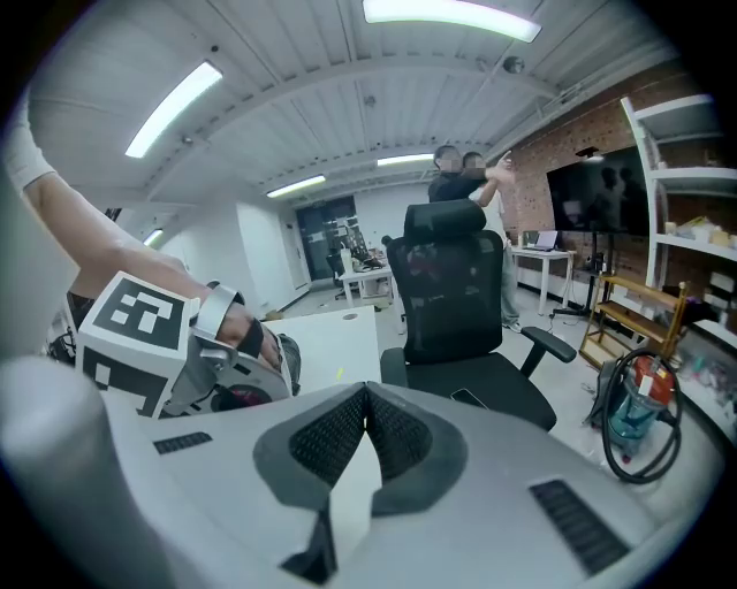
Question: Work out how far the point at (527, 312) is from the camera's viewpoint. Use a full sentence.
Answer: From the lens, the point at (527, 312) is about 69.4 inches away.

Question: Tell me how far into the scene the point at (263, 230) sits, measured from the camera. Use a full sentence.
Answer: The estimated depth of the point at (263, 230) from the camera is 125.4 inches.

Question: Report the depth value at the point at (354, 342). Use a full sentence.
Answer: The z-distance from the camera to the point at (354, 342) is 18.2 inches.

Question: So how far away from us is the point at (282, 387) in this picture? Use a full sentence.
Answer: The point at (282, 387) lies at roughly 5.5 inches from the camera.

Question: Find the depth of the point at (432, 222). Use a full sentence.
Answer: The point at (432, 222) has a depth from the camera of 25.8 inches.

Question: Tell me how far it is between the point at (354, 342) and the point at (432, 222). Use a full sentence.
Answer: The vector from the point at (354, 342) to the point at (432, 222) has a length of 22.0 inches.

